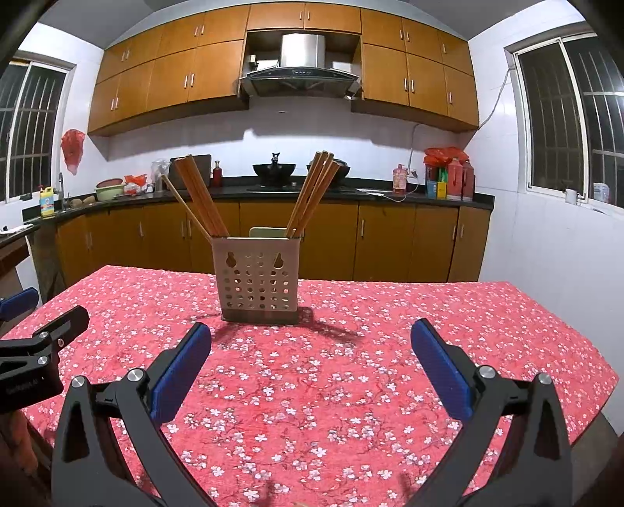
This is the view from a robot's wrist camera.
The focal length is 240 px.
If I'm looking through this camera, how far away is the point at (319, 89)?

Somewhere near 159.6 centimetres.

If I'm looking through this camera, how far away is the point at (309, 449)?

Somewhere near 17.0 centimetres.

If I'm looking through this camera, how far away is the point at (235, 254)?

Somewhere near 33.8 centimetres.

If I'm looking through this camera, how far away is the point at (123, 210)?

Somewhere near 139.3 centimetres.

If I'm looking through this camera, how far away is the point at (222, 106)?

Somewhere near 160.9 centimetres.

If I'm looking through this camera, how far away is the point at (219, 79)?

Somewhere near 135.2 centimetres.

